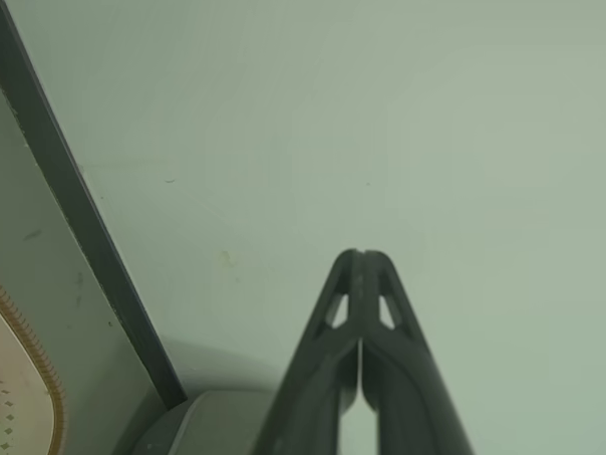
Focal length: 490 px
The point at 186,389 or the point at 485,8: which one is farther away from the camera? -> The point at 186,389.
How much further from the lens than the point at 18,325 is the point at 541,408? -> 0.315 m.
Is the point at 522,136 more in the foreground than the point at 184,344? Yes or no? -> Yes.
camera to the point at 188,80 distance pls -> 0.587 m.
